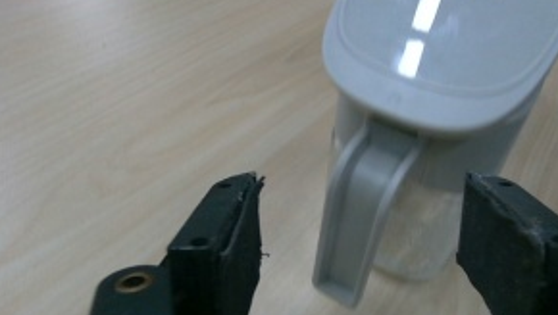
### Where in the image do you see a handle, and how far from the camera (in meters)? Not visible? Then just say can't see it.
(x=358, y=218), 0.148 m

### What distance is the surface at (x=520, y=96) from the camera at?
It's roughly 0.126 m from the lens.

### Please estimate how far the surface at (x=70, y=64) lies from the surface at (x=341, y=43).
Looks like 0.271 m.

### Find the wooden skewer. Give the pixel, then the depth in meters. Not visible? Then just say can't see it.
can't see it

